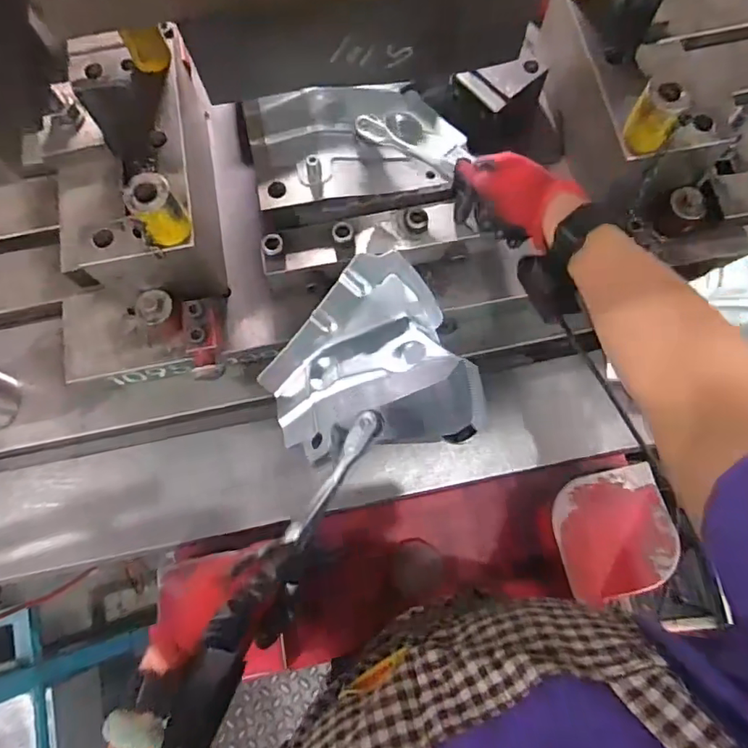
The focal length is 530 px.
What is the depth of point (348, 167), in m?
0.569
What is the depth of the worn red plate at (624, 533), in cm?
54.3
